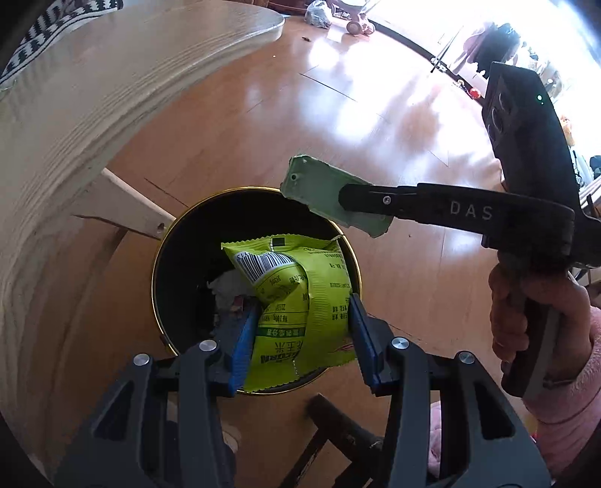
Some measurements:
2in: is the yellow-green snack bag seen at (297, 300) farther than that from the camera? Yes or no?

Yes

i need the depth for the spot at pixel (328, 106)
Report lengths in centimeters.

I'd say 81.8cm.

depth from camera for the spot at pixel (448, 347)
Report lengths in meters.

About 0.565m from the camera.

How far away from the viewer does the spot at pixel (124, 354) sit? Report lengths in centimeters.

Depth: 34.7cm.

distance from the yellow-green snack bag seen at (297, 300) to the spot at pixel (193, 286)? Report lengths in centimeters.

Looks like 32.0cm.

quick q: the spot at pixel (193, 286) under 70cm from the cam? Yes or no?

Yes

